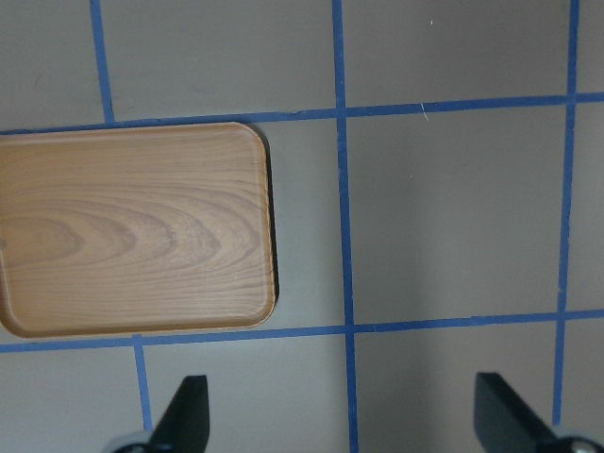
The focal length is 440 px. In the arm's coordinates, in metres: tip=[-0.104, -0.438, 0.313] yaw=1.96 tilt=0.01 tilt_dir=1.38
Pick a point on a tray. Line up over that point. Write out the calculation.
Tray: pixel (135, 230)
Where the gripper would land: (314, 244)
Gap right in the picture ≈ -0.196 m
Gap up in the picture ≈ 0.021 m
Picture right, in the arm's axes = (cos(yaw), sin(yaw)) = (cos(1.96), sin(1.96)) = (-0.379, 0.925)
Picture up, in the arm's axes = (-sin(yaw), cos(yaw)) = (-0.925, -0.379)
Move = gap right × picture right + gap up × picture up = -0.196 × (-0.379, 0.925) + 0.021 × (-0.925, -0.379) = (0.055, -0.189) m
Goal = tip + move = (-0.104, -0.438) + (0.055, -0.189) = (-0.049, -0.627) m
Length of the move = √(0.055² + (-0.189)²) = 0.197 m
Lined up already (within 0.02 m)? 0.197 ≥ 0.02, so no
